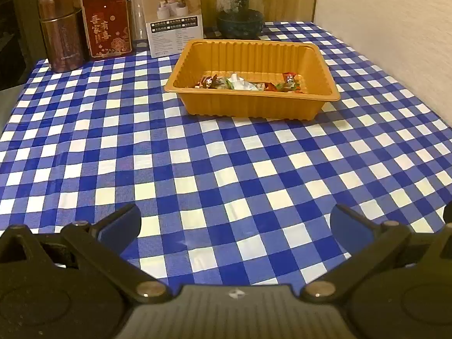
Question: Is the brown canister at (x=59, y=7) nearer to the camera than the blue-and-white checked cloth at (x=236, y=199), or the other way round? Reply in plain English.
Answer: Looking at the blue-and-white checked cloth at (x=236, y=199) and the brown canister at (x=59, y=7), the camera sits closer to the blue-and-white checked cloth.

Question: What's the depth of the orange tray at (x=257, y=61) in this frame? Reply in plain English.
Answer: The z-distance from the camera to the orange tray at (x=257, y=61) is 59.8 cm.

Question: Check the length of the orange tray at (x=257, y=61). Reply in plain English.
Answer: The longest measurement of the orange tray at (x=257, y=61) is around 27.5 cm.

